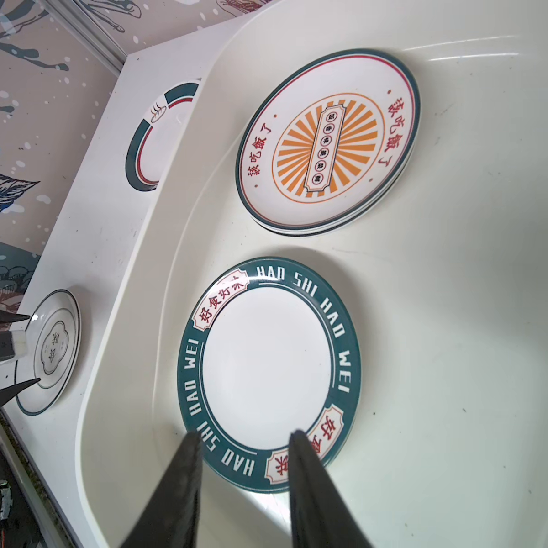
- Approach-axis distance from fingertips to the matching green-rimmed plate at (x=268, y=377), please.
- 143 millimeters
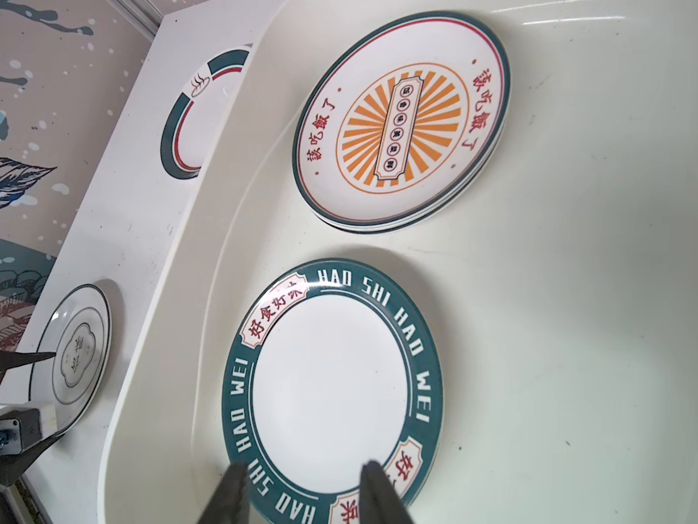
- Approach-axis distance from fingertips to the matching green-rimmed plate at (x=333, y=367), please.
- 163 millimeters
